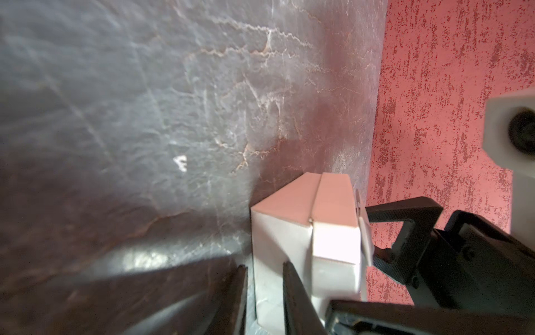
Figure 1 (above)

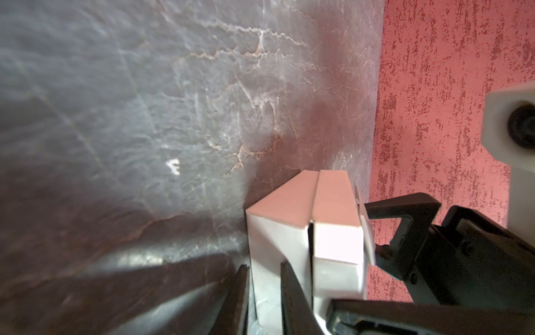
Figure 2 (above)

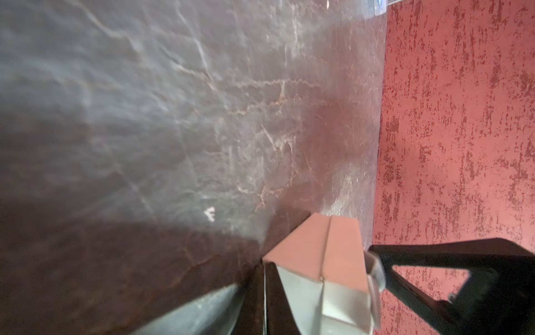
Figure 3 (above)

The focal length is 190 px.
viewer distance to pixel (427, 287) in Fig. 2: 5 inches
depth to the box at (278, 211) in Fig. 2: 4 inches
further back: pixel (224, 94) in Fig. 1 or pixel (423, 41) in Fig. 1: pixel (423, 41) in Fig. 1
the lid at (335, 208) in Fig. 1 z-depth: 4 inches
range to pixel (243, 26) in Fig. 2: 3 inches
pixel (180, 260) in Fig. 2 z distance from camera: 3 inches
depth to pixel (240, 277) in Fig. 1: 3 inches
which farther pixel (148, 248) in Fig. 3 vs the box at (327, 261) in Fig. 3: the box at (327, 261) in Fig. 3
